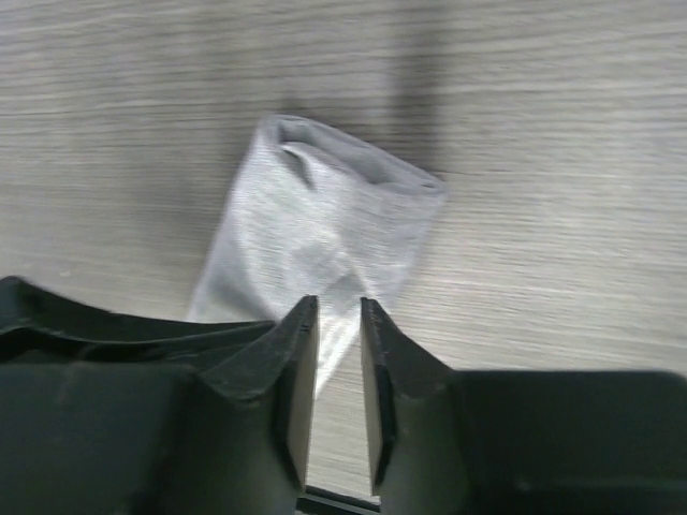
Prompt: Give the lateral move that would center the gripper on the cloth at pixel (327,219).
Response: 0.005 m left

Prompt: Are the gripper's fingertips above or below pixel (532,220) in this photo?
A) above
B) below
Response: B

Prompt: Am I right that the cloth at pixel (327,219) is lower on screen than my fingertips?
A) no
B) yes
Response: A

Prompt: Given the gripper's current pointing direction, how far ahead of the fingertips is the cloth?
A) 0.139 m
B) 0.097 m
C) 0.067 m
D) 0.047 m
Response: D

